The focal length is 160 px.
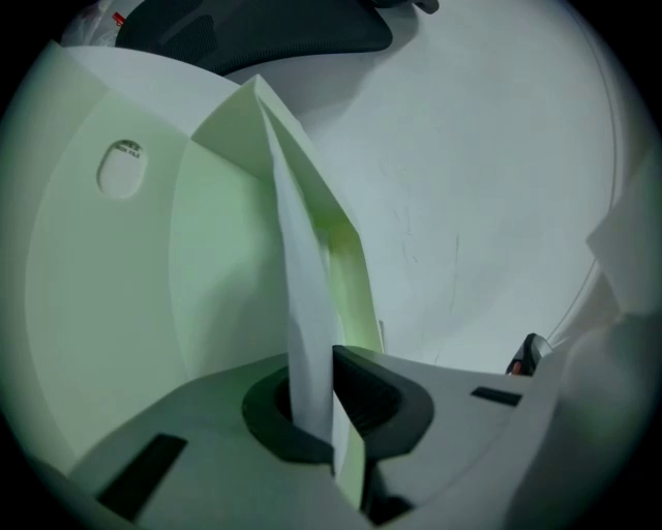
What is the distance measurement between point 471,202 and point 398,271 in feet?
0.954

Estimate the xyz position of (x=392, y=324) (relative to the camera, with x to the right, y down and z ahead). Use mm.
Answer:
(258, 244, 615)

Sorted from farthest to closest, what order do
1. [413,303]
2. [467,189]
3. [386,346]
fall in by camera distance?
[386,346] > [413,303] > [467,189]

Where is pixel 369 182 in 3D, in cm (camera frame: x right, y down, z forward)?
(9.3, -20.4, 34.7)

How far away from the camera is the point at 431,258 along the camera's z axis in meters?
0.428

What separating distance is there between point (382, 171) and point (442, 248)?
28.2cm

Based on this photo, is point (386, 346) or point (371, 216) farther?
point (386, 346)

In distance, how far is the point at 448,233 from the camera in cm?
37.9

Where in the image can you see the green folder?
(115, 290)

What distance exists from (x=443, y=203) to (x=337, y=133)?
312 millimetres

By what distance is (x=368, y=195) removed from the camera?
36.3cm

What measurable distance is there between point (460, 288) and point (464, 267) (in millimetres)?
92

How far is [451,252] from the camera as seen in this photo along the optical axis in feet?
1.332

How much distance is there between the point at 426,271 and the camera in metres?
0.456

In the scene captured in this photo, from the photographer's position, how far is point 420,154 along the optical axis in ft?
0.951

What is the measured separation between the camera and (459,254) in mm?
404

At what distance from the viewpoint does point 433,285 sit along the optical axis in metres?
0.479

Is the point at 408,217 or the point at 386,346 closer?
the point at 408,217
